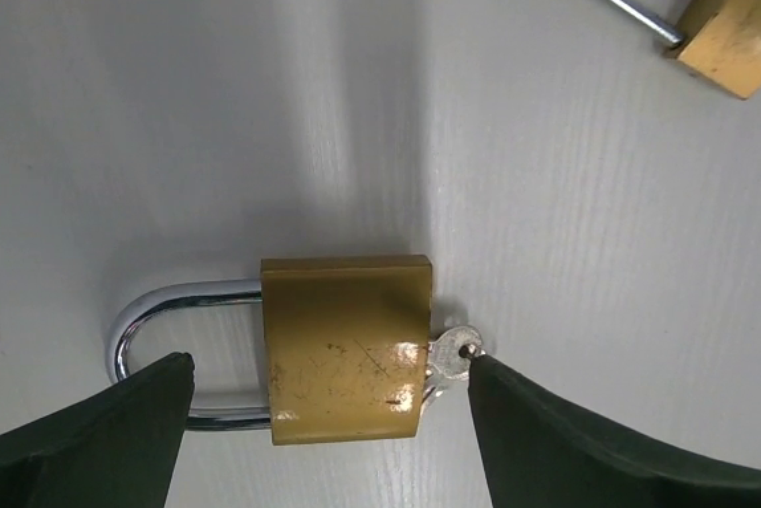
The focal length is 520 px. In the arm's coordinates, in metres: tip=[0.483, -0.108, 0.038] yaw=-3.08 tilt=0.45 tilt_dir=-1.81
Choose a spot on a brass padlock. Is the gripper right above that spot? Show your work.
Brass padlock: pixel (716, 37)
Where the gripper would land: (325, 350)
Error right in the picture: about 0.103 m
Error up in the picture: about 0.086 m
Picture right, in the arm's axes = (cos(yaw), sin(yaw)) = (cos(-3.08), sin(-3.08)) = (-0.998, -0.062)
Picture up, in the arm's axes = (-sin(yaw), cos(yaw)) = (0.062, -0.998)
Move = error right * picture right + error up * picture up = 0.103 * (-0.998, -0.062) + 0.086 * (0.062, -0.998) = (-0.097, -0.092) m
Target = tip + move = (0.483, -0.108) + (-0.097, -0.092) = (0.386, -0.200) m
Length of the move = sqrt((-0.097)^2 + (-0.092)^2) = 0.134 m
Lined up (within 0.02 m)? 0.134 >= 0.02, so no
